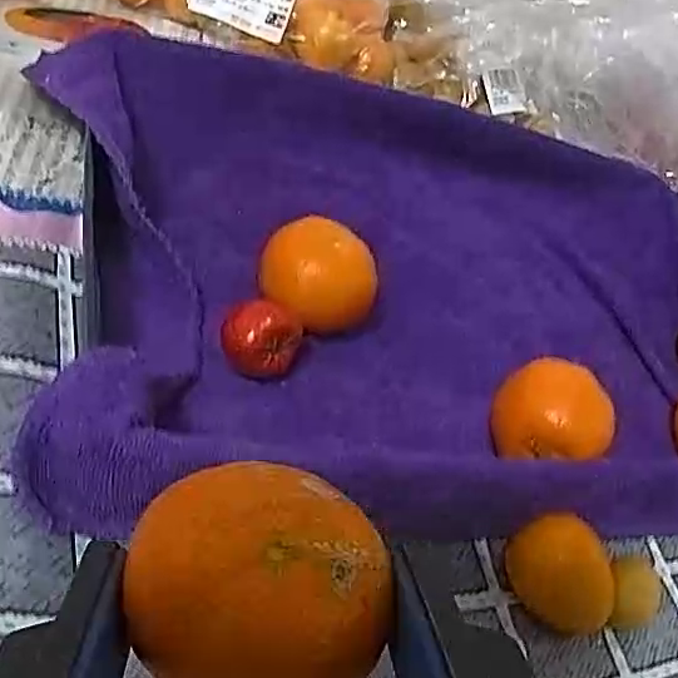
Which way, left or right in the camera's view, would the small green-yellow fruit at (636,592) move if kicked on the side turned away from the small red fruit at (262,337)? Return JSON. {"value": "left"}
Cropping away the half of the image without the small green-yellow fruit at (636,592), which half would be kept, right or left? Return JSON. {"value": "right"}
